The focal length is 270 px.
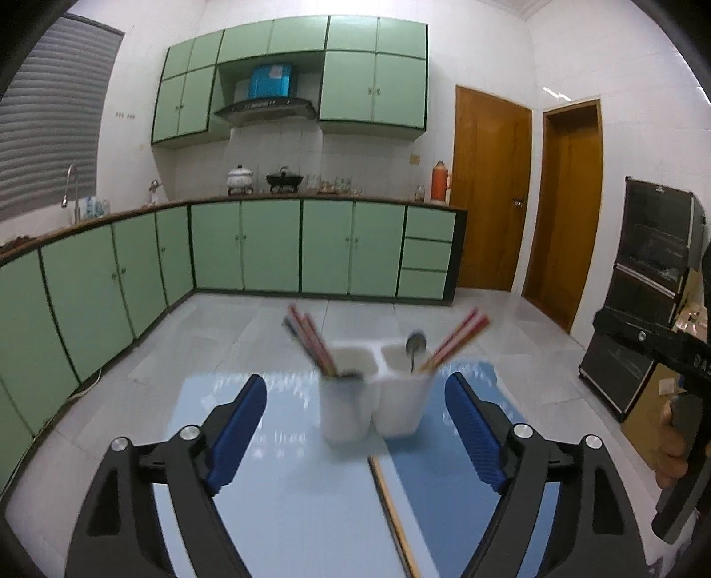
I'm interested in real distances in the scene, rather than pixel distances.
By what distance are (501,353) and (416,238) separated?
3.215 ft

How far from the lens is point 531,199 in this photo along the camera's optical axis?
2.192 m

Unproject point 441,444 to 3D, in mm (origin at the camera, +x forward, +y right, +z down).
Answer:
(338, 123, 202)

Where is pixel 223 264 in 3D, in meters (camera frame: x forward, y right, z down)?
(1.952, -1.034, -0.295)

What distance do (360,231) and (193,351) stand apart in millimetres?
1332

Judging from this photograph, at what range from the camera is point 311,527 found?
217mm

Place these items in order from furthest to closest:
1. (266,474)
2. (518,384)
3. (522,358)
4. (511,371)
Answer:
(522,358), (511,371), (518,384), (266,474)

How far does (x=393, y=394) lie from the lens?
1.025 feet

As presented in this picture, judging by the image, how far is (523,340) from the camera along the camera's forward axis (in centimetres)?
164.3

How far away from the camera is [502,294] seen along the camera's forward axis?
98.54 inches

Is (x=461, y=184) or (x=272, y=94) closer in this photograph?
(x=272, y=94)

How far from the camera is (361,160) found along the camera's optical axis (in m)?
2.135

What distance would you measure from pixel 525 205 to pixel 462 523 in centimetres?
288.4

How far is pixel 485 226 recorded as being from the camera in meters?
2.364

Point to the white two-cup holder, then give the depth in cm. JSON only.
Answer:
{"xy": [373, 396], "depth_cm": 30.6}

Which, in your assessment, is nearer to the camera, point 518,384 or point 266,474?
point 266,474

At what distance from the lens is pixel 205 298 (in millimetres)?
1944

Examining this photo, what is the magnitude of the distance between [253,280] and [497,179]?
7.802 ft
